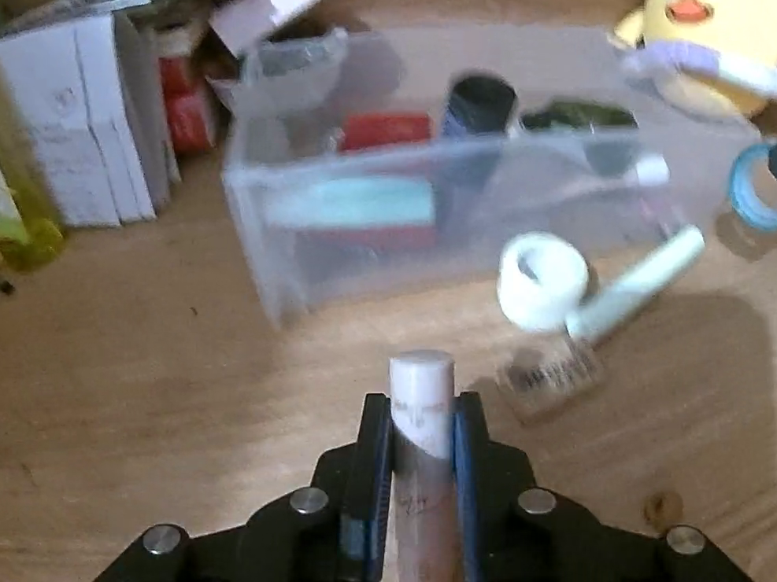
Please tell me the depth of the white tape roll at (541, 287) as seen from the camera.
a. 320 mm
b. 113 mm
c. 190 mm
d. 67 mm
c. 190 mm
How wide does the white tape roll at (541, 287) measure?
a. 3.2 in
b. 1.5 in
b. 1.5 in
